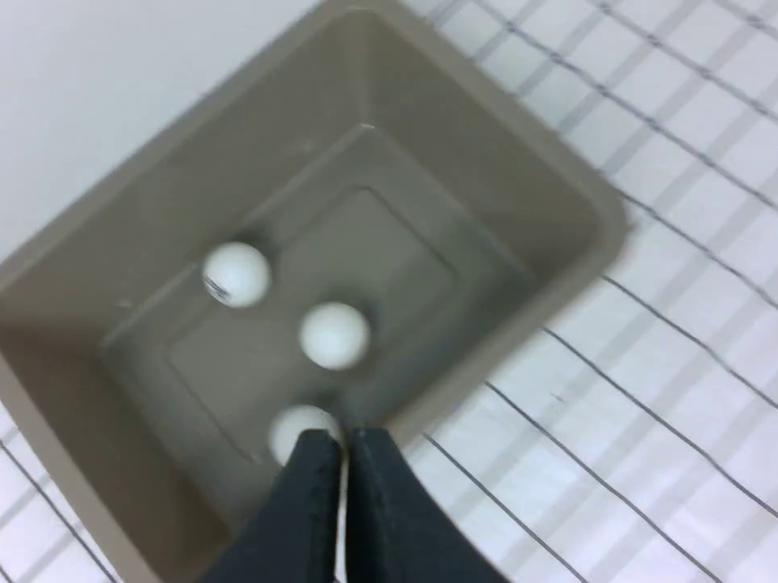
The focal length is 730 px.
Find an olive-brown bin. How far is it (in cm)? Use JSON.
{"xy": [493, 203], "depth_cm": 44.0}
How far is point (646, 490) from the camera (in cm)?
41.0
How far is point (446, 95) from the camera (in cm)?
41.6
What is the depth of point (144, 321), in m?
0.484
